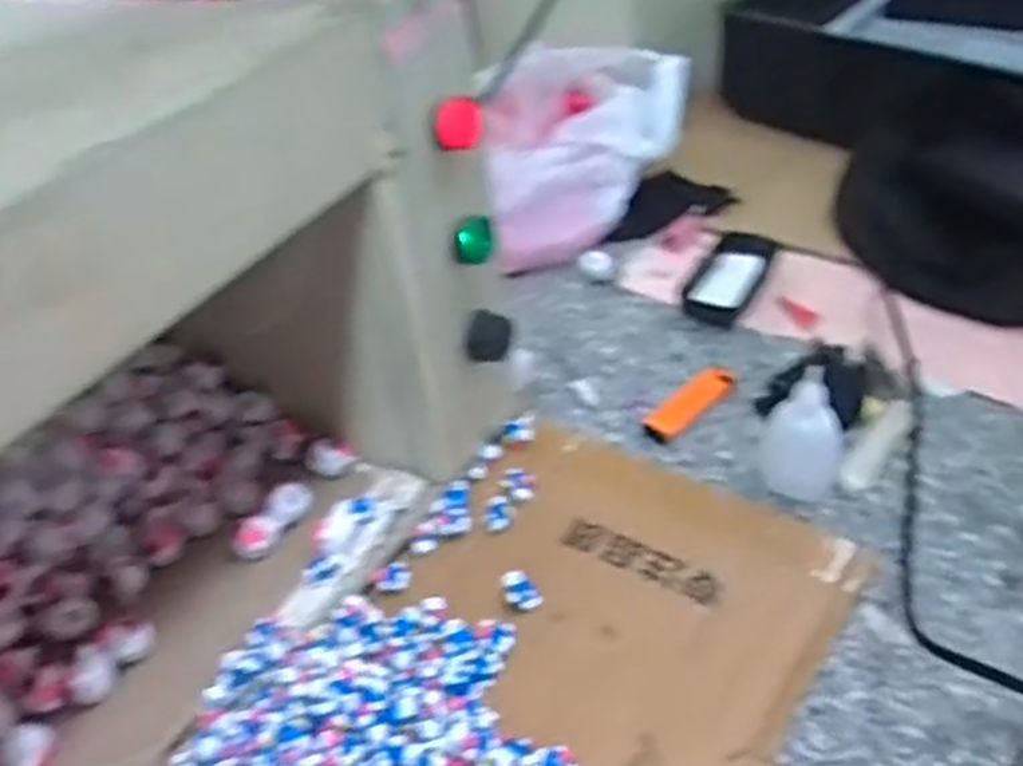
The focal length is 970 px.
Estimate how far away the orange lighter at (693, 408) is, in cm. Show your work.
Edges: (650, 435), (727, 370)
Actual span ≈ 6.8 cm
Span in pixels = √((727 - 650)² + (435 - 370)²) = 101 px
Depth = focal length · actual span / span in pixels = 970 · 6.8 / 101 = 65.3 cm
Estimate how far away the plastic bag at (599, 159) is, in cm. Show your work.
Edges: (540, 46), (540, 268)
Actual span ≈ 19.5 cm
Span in pixels = 268 - 46 = 222 px
Depth = focal length · actual span / span in pixels = 970 · 19.5 / 222 = 85.2 cm
